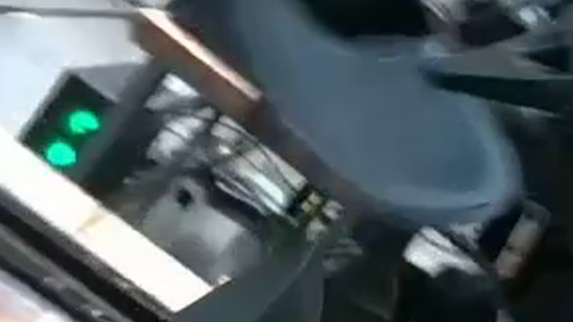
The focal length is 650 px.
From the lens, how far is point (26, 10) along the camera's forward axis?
338.8 cm

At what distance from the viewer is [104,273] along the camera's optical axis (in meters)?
0.571

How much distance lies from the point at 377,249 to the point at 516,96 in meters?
0.298

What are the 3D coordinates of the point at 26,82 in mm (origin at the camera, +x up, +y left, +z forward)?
(314, 1009, 2850)

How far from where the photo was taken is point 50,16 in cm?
349.1

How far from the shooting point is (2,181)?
1.987 feet

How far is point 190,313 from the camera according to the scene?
0.265 ft

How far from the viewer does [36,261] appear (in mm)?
546

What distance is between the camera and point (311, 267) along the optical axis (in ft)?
0.321

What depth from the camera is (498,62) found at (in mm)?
224

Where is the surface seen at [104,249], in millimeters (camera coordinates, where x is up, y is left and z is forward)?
(-78, 155, 611)
